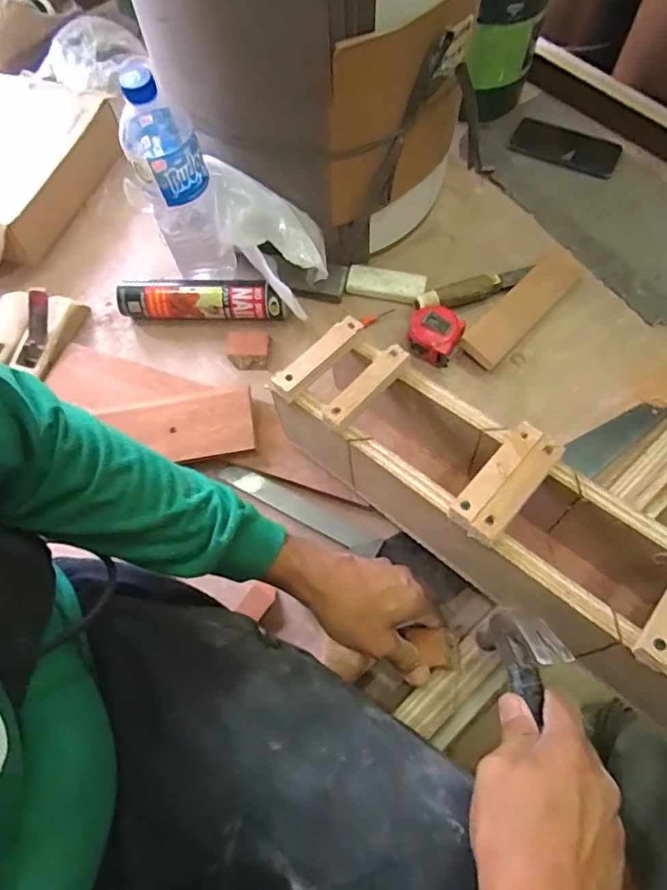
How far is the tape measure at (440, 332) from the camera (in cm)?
66.0
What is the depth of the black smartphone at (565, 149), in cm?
79.9
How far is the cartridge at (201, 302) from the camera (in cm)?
69.0
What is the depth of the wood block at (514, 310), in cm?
67.1
